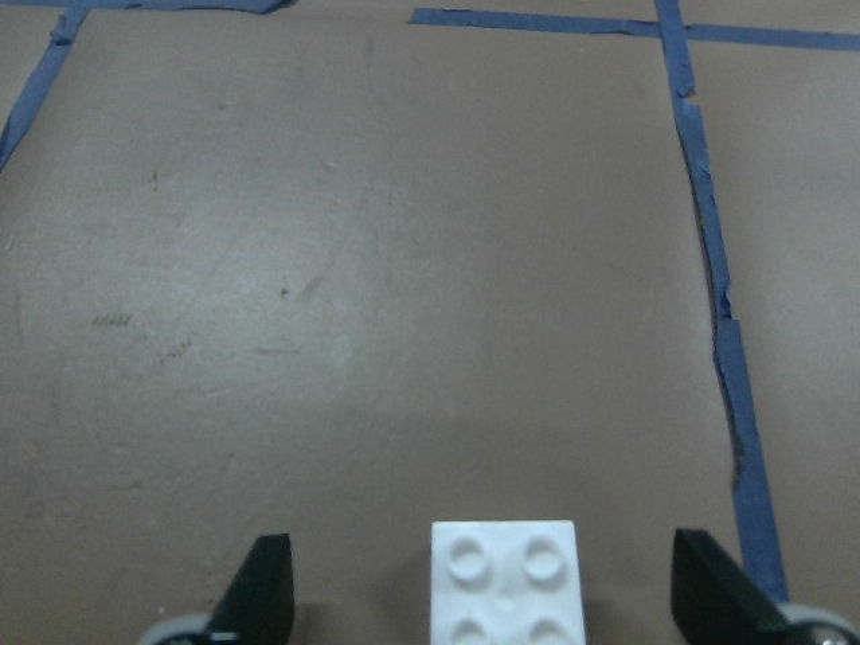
how far from the white block are the gripper tips right now
I need it in inches. About 1 inch from the white block.
